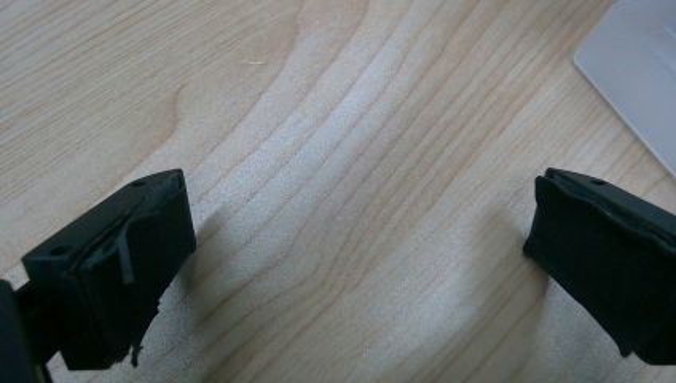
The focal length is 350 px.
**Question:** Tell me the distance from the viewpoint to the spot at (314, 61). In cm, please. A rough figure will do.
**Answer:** The depth is 12 centimetres.

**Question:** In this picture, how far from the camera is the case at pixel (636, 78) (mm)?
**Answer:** Roughly 105 millimetres from the viewpoint.

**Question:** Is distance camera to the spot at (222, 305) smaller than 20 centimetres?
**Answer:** Yes.

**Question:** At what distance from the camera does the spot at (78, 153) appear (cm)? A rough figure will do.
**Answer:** It's about 11 centimetres away.

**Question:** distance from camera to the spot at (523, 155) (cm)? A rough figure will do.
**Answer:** It's about 11 centimetres away.

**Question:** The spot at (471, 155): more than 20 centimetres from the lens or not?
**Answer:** No.

